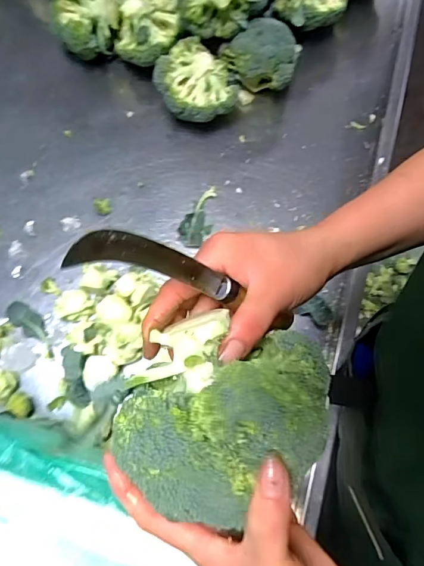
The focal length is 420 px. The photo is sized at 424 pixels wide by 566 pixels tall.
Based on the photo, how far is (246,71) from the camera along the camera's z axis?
26.48 inches

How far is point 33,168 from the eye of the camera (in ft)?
2.286

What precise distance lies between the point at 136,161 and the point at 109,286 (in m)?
0.226

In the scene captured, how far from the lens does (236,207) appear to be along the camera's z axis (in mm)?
679

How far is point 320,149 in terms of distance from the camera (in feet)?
2.351

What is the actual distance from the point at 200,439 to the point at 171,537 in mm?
89

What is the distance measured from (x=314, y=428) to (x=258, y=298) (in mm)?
79

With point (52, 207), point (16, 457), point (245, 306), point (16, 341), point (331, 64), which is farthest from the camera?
point (331, 64)

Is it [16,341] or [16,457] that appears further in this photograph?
[16,341]

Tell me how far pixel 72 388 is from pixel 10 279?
0.642 feet

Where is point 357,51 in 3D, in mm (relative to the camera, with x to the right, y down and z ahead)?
(272, -434, 797)

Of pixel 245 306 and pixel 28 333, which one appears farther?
pixel 28 333

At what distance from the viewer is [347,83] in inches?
29.63

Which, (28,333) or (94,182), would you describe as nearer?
(28,333)

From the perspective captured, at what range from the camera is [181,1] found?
25.62 inches

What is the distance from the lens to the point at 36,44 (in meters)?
0.747

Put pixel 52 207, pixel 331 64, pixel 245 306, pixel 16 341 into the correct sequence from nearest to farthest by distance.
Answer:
pixel 245 306 → pixel 16 341 → pixel 52 207 → pixel 331 64

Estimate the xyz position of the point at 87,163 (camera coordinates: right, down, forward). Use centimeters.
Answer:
(-20.5, -19.6, 69.9)

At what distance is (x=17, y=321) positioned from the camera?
0.620m

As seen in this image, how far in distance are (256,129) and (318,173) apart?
0.423 ft

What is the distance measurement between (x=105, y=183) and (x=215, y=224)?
0.191 metres

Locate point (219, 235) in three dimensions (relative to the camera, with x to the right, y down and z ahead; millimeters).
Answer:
(5, -31, 279)

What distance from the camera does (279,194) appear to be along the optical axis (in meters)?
0.689
